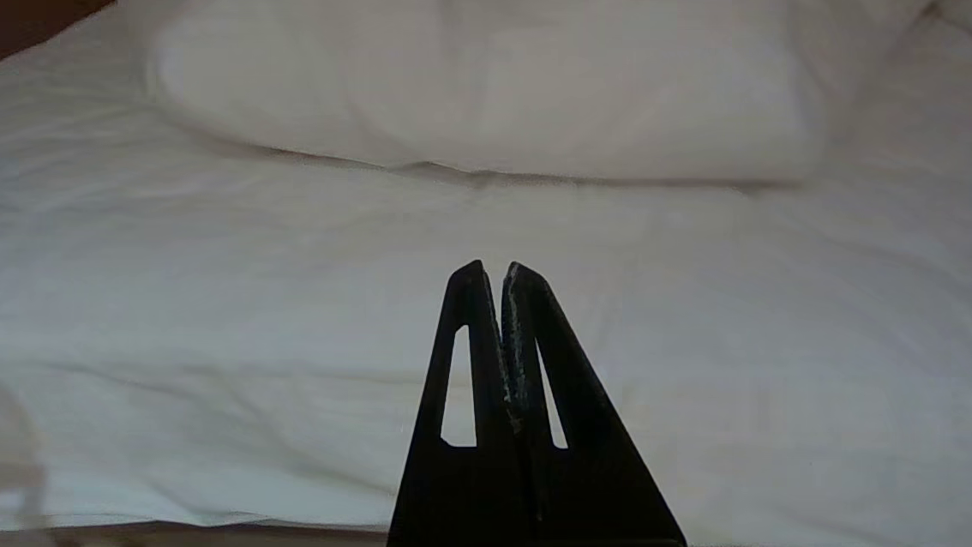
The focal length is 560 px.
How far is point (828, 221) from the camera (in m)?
0.551
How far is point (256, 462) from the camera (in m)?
0.531
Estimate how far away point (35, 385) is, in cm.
50.7
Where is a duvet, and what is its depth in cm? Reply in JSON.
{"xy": [492, 96], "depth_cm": 49.6}
